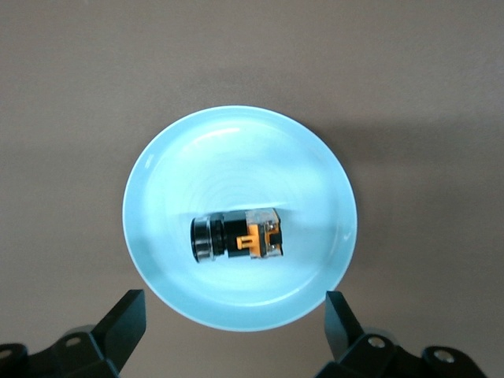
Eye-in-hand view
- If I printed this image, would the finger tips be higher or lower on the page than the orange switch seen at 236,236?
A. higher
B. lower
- B. lower
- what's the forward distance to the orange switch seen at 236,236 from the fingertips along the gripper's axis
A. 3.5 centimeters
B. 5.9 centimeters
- B. 5.9 centimeters
